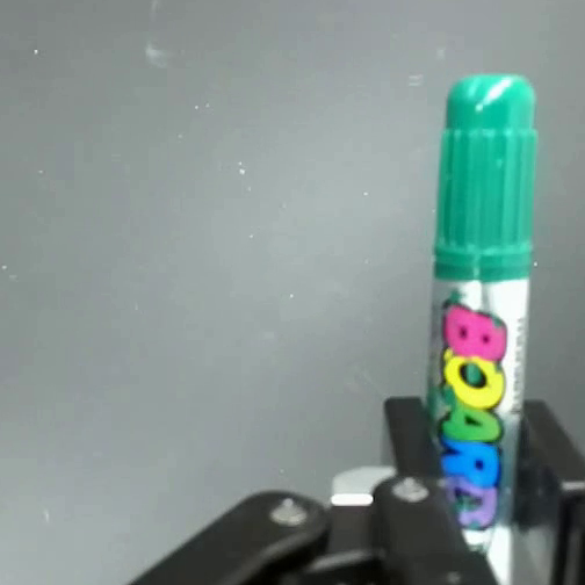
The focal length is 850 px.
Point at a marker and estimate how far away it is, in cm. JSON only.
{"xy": [488, 149], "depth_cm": 14.6}
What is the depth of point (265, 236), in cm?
35.6
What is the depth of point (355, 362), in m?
0.340
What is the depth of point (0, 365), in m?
0.299
